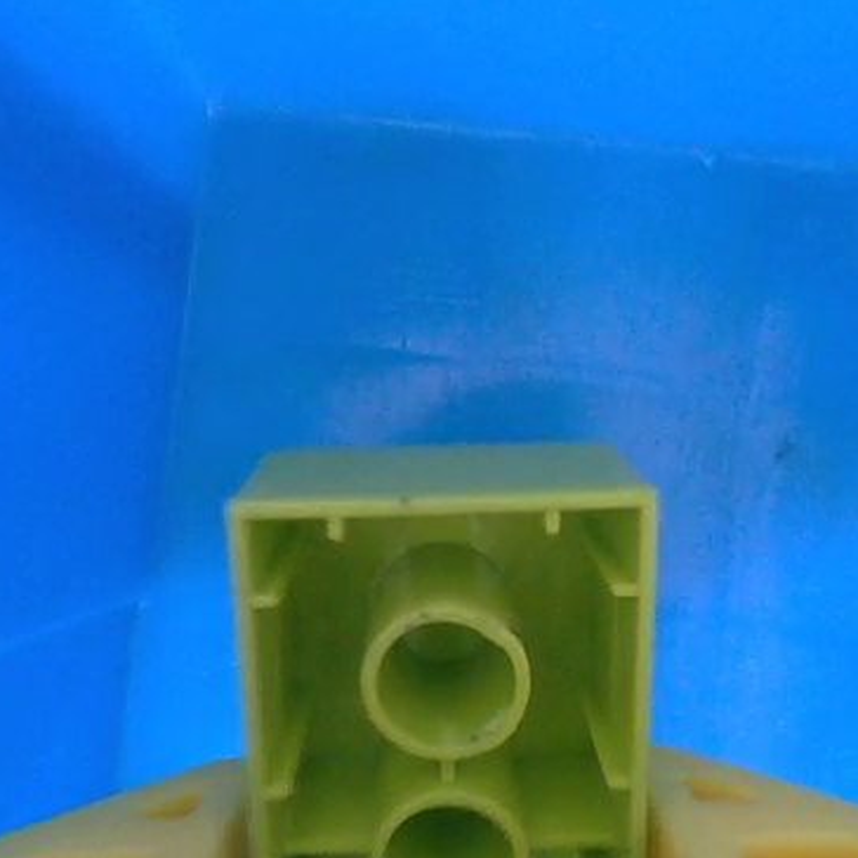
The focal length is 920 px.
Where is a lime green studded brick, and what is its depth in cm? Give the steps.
Position in the image: (446, 599)
Opposite edges: (248, 728), (647, 728)
Apparent size = 647 - 248 = 399 px
Physical size ≈ 3.3 cm
Depth = focal length · physical size / apparent size = 920 · 3.3 / 399 = 7.6 cm
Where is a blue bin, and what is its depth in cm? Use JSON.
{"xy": [90, 192], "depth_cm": 10.2}
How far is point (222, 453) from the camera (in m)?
0.134
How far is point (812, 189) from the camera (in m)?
0.131
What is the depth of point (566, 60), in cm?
10.8
